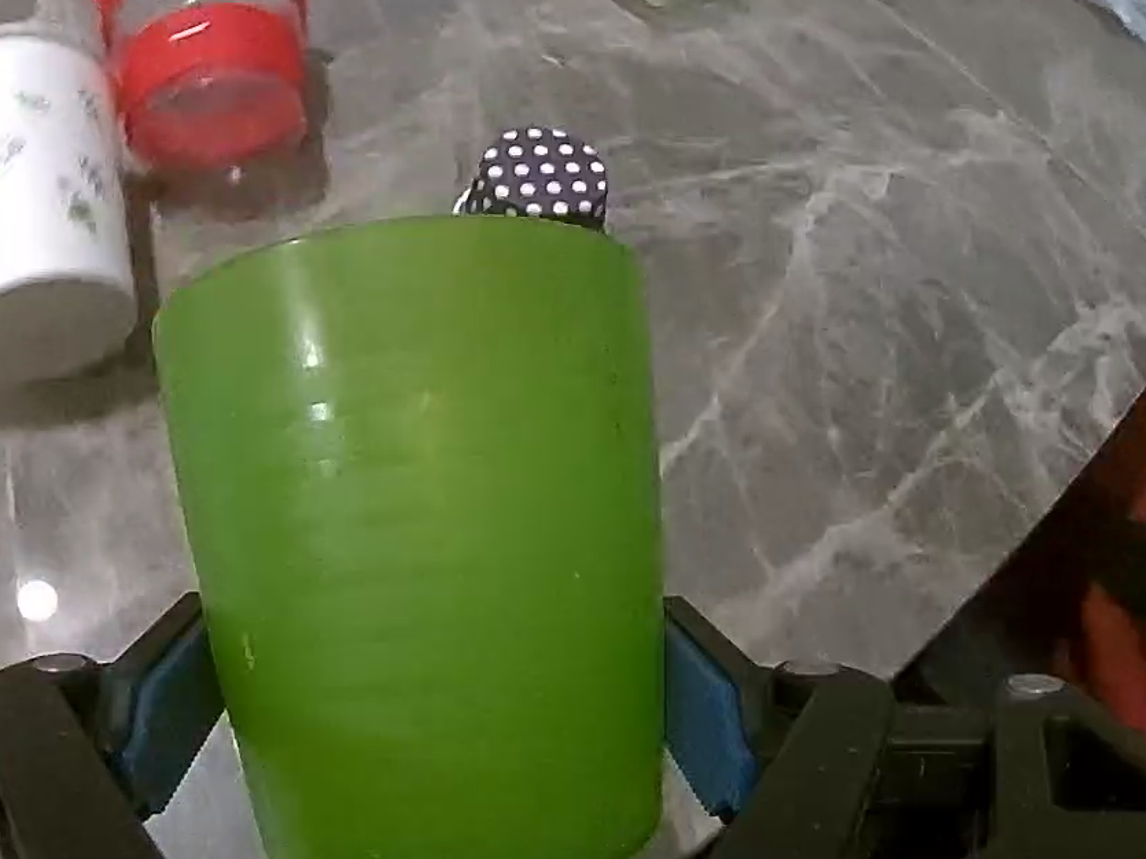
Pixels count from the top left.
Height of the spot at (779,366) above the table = 0 in
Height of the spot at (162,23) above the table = 2 in
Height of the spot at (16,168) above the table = 2 in
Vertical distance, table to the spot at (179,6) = 2 in
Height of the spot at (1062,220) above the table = 0 in
